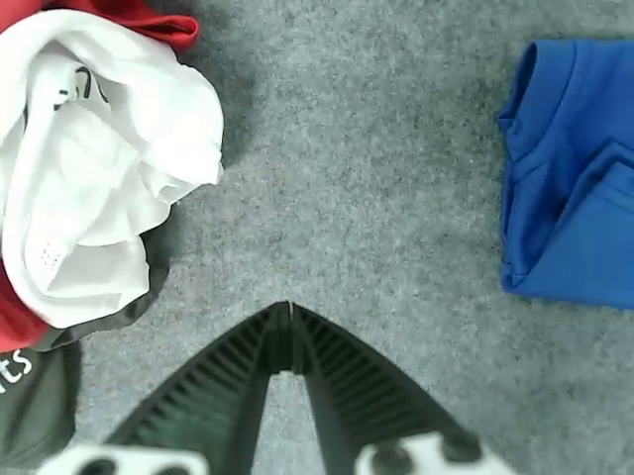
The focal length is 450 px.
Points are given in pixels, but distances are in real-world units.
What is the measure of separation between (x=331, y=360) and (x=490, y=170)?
0.17m

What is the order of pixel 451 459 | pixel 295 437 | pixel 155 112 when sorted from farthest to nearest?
1. pixel 295 437
2. pixel 155 112
3. pixel 451 459

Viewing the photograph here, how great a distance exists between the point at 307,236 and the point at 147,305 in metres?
0.10

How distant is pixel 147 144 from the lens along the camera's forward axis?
0.19 m

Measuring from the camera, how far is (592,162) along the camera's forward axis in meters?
0.23

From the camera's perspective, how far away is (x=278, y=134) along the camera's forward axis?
0.793ft

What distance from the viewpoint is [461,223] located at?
0.802 feet

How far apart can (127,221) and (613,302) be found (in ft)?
0.82

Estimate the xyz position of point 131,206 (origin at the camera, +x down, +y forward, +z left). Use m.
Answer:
(-0.015, 0.200, 0.082)

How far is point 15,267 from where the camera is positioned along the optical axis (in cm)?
16.9

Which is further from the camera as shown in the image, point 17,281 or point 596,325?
point 596,325

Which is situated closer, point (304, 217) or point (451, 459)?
point (451, 459)

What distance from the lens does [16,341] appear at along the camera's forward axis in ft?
0.59

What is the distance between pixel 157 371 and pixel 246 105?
6.39 inches

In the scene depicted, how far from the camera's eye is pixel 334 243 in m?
0.25

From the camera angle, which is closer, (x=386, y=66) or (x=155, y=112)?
(x=155, y=112)

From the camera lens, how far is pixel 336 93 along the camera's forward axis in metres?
0.24

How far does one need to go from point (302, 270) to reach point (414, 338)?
7.5cm

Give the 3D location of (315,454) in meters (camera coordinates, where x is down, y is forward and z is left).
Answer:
(0.126, 0.261, 0.000)

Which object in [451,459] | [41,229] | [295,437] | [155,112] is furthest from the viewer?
[295,437]

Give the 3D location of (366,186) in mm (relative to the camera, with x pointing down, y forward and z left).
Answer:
(-29, 244, -27)

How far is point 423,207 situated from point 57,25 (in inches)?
7.17

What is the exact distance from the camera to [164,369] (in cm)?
26.5
